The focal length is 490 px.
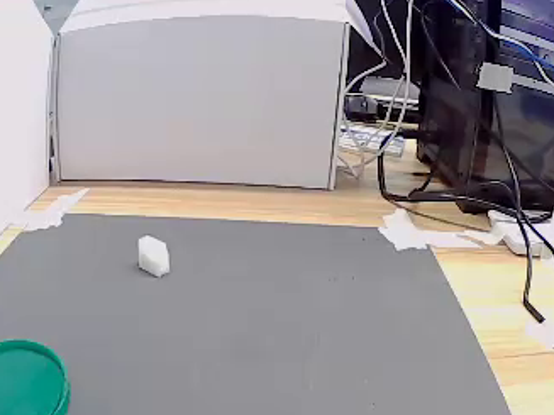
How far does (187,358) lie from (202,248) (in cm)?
14.0

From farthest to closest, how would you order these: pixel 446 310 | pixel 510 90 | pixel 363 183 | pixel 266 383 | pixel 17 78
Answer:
pixel 363 183
pixel 510 90
pixel 17 78
pixel 446 310
pixel 266 383

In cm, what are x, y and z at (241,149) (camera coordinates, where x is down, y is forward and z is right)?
(-6.2, 51.8, -3.8)

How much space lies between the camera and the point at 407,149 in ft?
2.337

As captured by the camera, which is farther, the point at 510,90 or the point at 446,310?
the point at 510,90

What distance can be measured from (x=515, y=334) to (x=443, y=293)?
70 mm

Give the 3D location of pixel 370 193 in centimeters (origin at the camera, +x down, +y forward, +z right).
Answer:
(-1.5, 52.5, 10.1)

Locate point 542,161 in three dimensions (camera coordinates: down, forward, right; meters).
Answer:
(-0.059, 0.469, 0.301)

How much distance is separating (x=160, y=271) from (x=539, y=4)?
18.64 inches

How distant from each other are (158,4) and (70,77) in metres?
0.131

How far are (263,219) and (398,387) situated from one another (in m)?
0.238

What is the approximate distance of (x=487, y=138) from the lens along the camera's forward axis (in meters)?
0.463

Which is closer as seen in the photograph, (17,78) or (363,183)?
(17,78)

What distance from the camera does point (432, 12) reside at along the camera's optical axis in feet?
1.797

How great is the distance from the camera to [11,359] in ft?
0.773

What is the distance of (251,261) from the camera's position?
14.74 inches

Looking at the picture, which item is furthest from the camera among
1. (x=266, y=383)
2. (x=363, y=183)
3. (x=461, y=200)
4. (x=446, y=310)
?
(x=363, y=183)

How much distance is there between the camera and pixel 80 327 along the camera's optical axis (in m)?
0.282

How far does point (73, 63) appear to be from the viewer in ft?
1.550

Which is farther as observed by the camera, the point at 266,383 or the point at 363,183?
the point at 363,183

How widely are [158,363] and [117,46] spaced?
0.357 meters

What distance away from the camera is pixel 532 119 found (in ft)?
1.481

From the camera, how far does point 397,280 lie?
1.165ft
